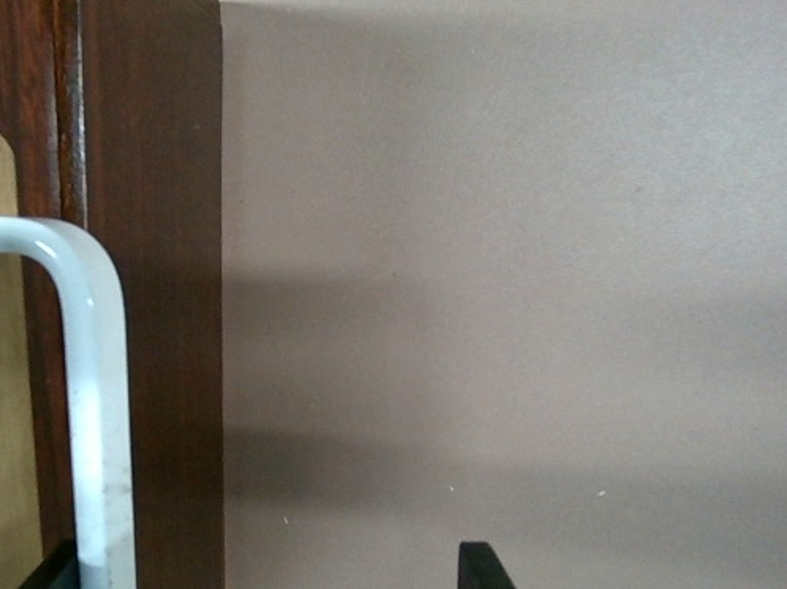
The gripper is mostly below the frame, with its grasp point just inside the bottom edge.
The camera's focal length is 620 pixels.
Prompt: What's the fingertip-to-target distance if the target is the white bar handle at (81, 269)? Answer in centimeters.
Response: The white bar handle at (81, 269) lies roughly 9.6 centimeters from the fingertips.

